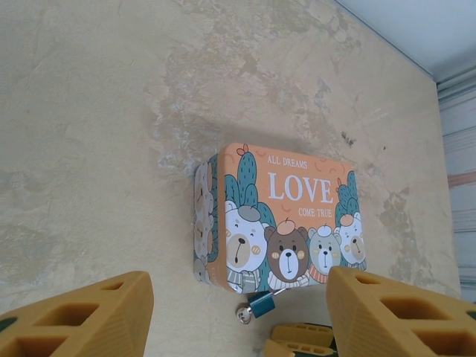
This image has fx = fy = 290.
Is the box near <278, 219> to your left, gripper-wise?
no
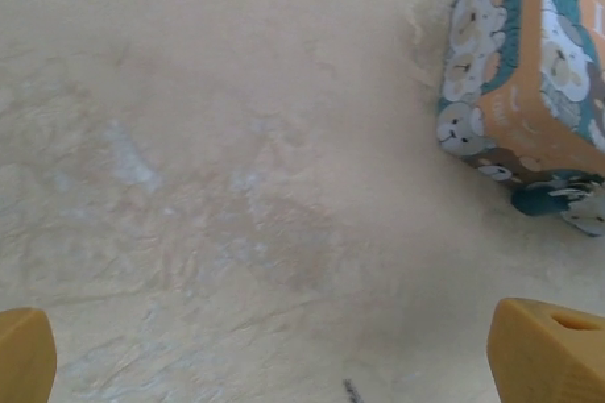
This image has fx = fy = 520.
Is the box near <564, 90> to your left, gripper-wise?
no
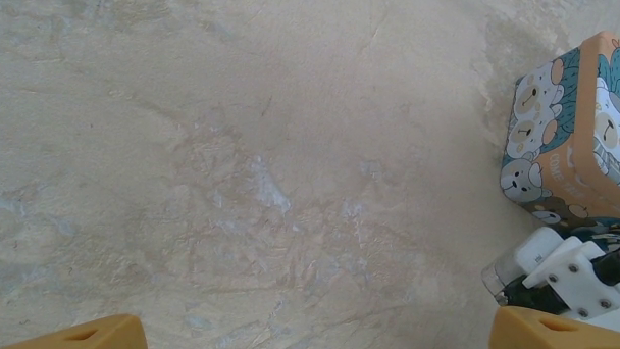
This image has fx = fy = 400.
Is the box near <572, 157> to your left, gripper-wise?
no
